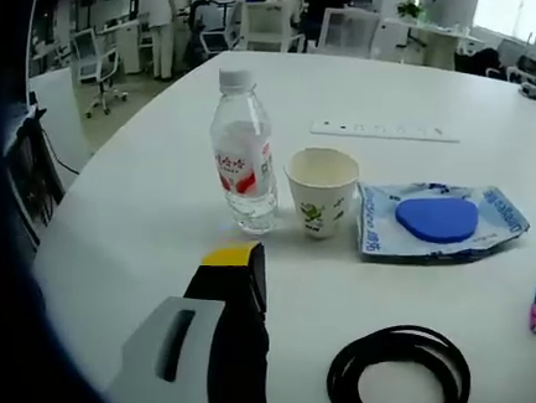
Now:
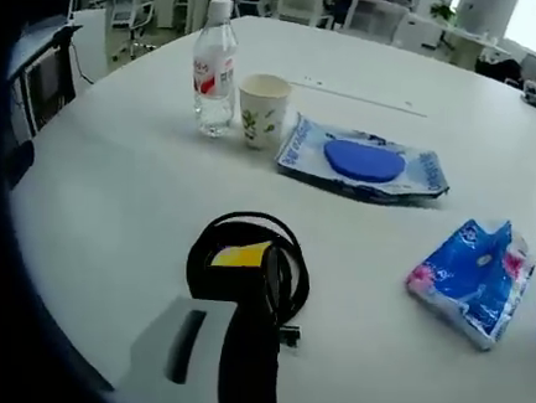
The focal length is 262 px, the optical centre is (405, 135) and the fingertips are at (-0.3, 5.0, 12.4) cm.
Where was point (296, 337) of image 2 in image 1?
out of view
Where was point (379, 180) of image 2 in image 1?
[465, 236]
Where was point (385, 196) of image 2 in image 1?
[479, 253]
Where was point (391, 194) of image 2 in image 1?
[485, 249]
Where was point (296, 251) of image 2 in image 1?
[452, 353]
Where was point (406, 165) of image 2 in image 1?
[478, 210]
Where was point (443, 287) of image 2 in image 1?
out of view
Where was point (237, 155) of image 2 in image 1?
[301, 253]
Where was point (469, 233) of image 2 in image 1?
out of view
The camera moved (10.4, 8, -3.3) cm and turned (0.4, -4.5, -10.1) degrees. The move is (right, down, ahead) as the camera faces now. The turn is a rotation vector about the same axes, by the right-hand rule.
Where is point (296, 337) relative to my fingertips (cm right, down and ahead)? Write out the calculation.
Match in image 1: out of view, so can't triangulate
Depth ≈ 13.2 cm
Right of the camera ≈ -7.7 cm
Down from the camera ≈ 14.3 cm
Offset = (right, down, depth) − fingertips = (-7.7, 14.3, 13.2) − (-0.3, 5.0, 12.4) = (-7.4, 9.3, 0.8) cm
If I closed now, would that point be between the fingertips? no
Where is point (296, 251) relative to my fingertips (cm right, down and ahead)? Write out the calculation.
Match in image 1: (452, 353)
Lens distortion: too large to triangulate
Depth ≈ 19.7 cm
Right of the camera ≈ -9.4 cm
Down from the camera ≈ 10.0 cm
Offset = (right, down, depth) − fingertips = (-9.4, 10.0, 19.7) − (-0.3, 5.0, 12.4) = (-9.1, 5.0, 7.3) cm
If I closed now, would that point be between the fingertips? no
